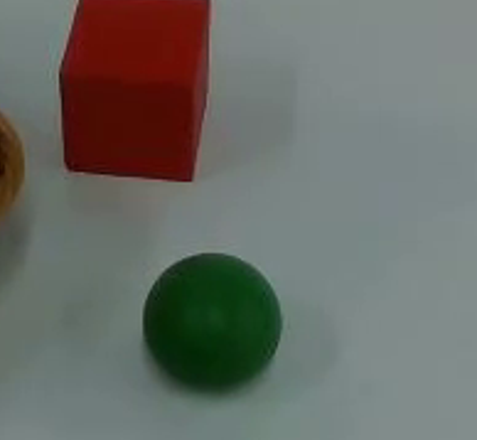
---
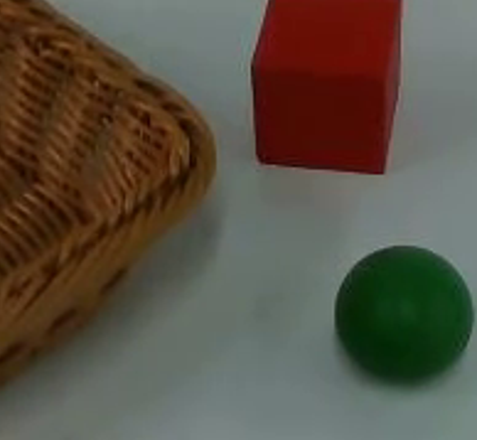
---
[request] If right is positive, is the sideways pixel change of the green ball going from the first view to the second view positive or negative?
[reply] positive
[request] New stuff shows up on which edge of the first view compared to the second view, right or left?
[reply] right
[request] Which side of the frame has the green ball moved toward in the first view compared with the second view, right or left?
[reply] left
